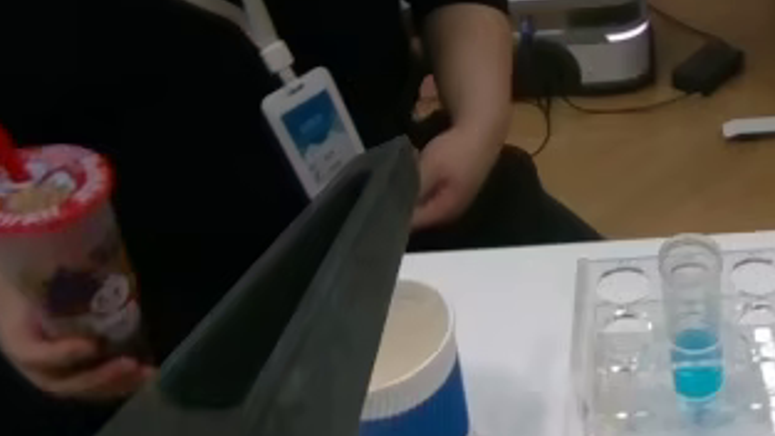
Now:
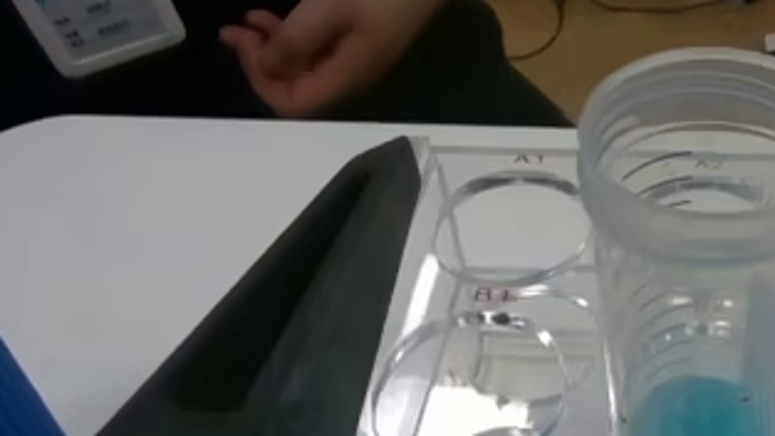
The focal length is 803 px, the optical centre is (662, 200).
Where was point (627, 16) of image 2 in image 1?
[605, 117]
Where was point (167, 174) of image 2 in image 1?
[426, 284]
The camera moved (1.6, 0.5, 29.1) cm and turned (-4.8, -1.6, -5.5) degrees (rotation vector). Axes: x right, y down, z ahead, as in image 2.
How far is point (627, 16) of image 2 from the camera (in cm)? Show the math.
Match in image 1: (605, 117)
Lens distortion: small
Without the rotation = (605, 117) rotated by (4.8, 1.6, 5.5) degrees = (638, 44)
Disparity in y = 44 − 16 = 28 px
Pixels from centre = 44 − 200 = -156 px
Depth = (focal length × move down − pixels from centre × move ahead) ÷ disparity = (803 × 0.5 − (-156) × 29.1) ÷ 28 = (401.5 − (-4539.6)) ÷ 28 = 4941.1 ÷ 28 = 176.5 cm
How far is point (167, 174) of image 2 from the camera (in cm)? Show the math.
Match in image 1: (426, 284)
Lens distortion: small
Without the rotation = (426, 284) rotated by (4.8, 1.6, 5.5) degrees = (447, 195)
Disparity in x = 447 − 167 = 280 px
Pixels from centre = 447 − 662 = -215 px
Depth = (focal length × move right − pixels from centre × move ahead) ÷ disparity = (803 × 1.6 − (-215) × 29.1) ÷ 280 = (1284.8 − (-6256.5)) ÷ 280 = 7541.3 ÷ 280 = 26.9 cm
